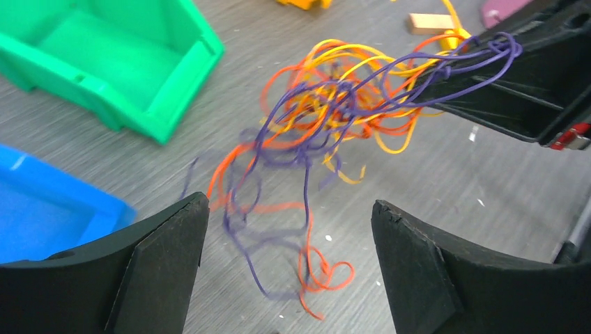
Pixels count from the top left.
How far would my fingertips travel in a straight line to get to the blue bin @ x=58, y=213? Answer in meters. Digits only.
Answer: 0.22
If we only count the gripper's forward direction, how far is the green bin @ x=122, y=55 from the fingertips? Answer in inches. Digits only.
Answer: 8
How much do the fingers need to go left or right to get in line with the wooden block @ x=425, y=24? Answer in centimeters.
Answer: 18 right
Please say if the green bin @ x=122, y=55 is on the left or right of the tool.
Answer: left
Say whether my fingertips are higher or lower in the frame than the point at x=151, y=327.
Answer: higher
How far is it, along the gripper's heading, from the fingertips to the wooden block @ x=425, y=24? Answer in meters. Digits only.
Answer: 0.33
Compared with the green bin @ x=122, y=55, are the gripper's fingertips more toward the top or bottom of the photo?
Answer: bottom
